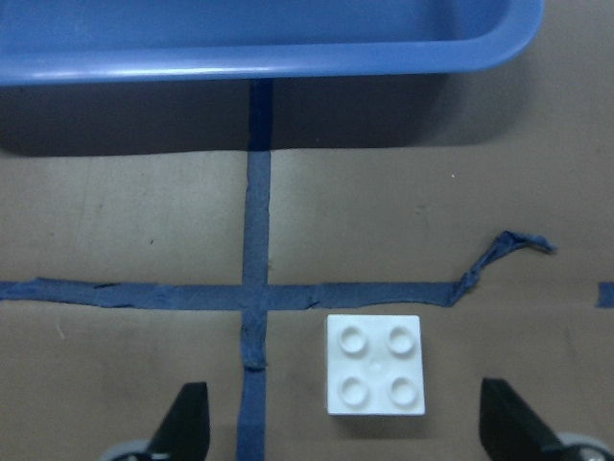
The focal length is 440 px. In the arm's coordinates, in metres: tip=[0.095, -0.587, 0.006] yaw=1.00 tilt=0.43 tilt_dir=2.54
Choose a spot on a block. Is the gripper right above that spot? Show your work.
Block: pixel (374, 351)
Where the gripper would land: (342, 394)
Offset right in the picture ~ 0.010 m
Offset up in the picture ~ 0.014 m
Picture right, in the arm's axes = (cos(yaw), sin(yaw)) = (cos(1.00), sin(1.00)) = (0.540, 0.841)
Picture up, in the arm's axes = (-sin(yaw), cos(yaw)) = (-0.841, 0.540)
Move = offset right * picture right + offset up * picture up = 0.010 * (0.540, 0.841) + 0.014 * (-0.841, 0.540) = (-0.006, 0.016) m
New position = tip + move = (0.095, -0.587) + (-0.006, 0.016) = (0.089, -0.571) m
Distance to move = sqrt((-0.006)**2 + 0.016**2) = 0.017 m
Lined up (within 0.02 m)? 0.017 < 0.02, so yes
